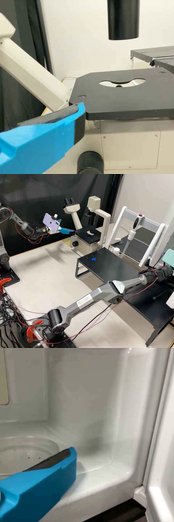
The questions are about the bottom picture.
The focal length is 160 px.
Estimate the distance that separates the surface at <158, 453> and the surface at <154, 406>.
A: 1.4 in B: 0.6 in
A: 1.4 in
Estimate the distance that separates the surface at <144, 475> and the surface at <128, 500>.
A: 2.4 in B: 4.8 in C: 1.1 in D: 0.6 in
C: 1.1 in
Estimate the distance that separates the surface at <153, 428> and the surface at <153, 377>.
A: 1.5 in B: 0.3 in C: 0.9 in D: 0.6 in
A: 1.5 in
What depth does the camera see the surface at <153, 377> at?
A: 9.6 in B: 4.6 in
B: 4.6 in
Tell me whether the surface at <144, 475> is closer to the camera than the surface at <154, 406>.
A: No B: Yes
A: No
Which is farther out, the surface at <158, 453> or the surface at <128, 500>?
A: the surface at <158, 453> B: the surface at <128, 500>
B: the surface at <128, 500>
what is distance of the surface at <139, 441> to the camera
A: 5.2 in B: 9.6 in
A: 5.2 in
